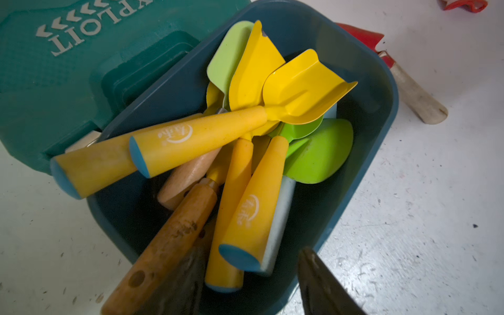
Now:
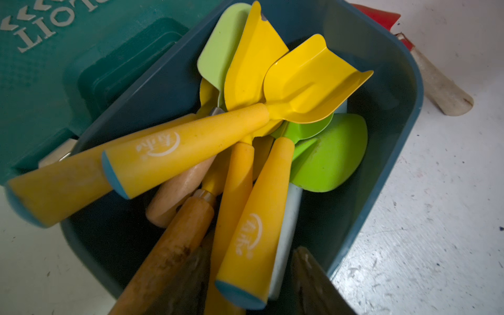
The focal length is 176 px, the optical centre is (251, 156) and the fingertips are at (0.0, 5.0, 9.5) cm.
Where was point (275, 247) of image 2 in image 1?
[269, 226]
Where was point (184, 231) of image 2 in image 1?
[192, 209]
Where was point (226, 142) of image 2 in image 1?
[230, 136]
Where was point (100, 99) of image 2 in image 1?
[119, 98]
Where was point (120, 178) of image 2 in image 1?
[145, 158]
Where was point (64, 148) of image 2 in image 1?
[88, 138]
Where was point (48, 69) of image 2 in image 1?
[77, 71]
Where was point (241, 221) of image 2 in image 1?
[241, 201]
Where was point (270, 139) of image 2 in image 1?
[267, 139]
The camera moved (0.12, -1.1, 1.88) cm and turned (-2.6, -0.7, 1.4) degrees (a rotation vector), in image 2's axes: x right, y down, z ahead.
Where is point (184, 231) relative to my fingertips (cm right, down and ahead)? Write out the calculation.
Match in image 1: (192, 209)
Lens distortion: small
Without the rotation = (192, 209) rotated by (2.6, 0.7, -1.4) degrees = (196, 202)
Parallax in y = 202 - 231 = -29 px
Pixels from centre = 202 - 156 = 46 px
Depth = (focal length * move down - pixels from centre * move ahead) / parallax = (176 * (-1.1) - 46 * 1.88) / (-29) = (-193.6 - 86.48) / (-29) = -280.08 / (-29) = 9.7 cm
Right of the camera ~ -3.7 cm
Down from the camera ~ 3.8 cm
Offset = (right, down, depth) - fingertips = (-3.7, 3.8, 9.7) - (0.0, 5.0, 9.5) = (-3.7, -1.2, 0.2) cm
Between the fingers? maybe
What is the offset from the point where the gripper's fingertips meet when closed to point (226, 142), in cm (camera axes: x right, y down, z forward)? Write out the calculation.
Match in image 1: (230, 136)
Lens distortion: small, but non-square pixels can throw off triangulation
Depth by eye ~ 11.4 cm
Right of the camera = (x - centre x) * depth / focal length = (226 - 251) * 11.4 / 176 = -1.6 cm
Down from the camera = (y - centre y) * depth / focal length = (142 - 156) * 11.4 / 176 = -0.9 cm
Offset = (right, down, depth) - fingertips = (-1.6, -0.9, 11.4) - (0.0, 5.0, 9.5) = (-1.6, -5.9, 1.9) cm
Between the fingers? no
